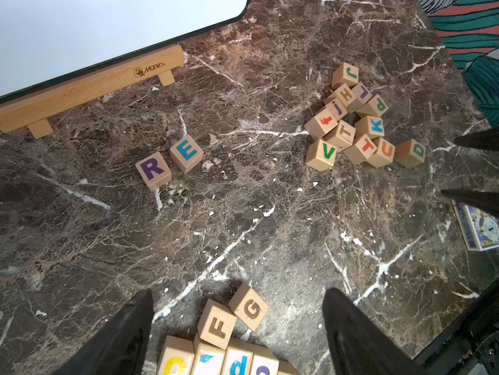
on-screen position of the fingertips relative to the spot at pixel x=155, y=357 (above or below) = above
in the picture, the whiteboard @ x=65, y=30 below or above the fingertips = above
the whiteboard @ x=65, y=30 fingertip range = 10.1 in
